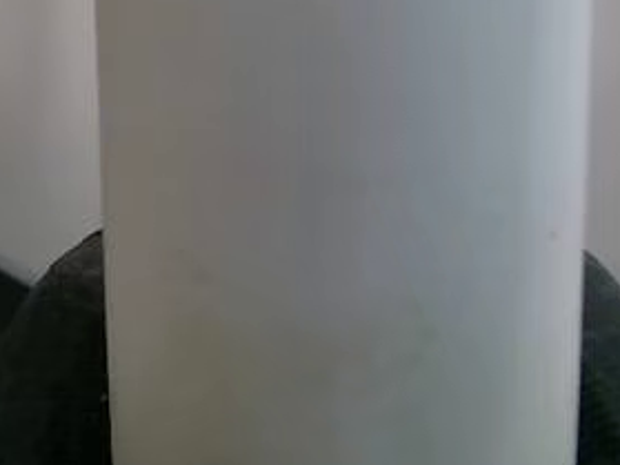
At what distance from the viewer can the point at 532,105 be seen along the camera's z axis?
0.193 feet

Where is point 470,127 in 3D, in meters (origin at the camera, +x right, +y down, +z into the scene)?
(0.010, -0.007, 0.057)

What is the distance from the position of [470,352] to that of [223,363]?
0.051ft

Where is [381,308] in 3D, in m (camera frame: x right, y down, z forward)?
(0.004, 0.005, 0.057)

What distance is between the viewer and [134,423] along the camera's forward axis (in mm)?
62

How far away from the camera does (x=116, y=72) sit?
0.06 m

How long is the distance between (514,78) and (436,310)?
1.5 centimetres

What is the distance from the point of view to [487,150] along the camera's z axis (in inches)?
2.27

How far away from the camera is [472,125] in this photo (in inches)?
2.26

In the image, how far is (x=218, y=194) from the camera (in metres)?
0.06

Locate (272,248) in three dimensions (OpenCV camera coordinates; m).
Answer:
(-0.002, 0.001, 0.056)

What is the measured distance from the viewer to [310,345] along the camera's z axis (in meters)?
0.06

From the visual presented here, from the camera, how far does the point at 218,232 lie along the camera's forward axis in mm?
57

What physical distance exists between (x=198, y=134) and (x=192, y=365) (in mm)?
15

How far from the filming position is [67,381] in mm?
66
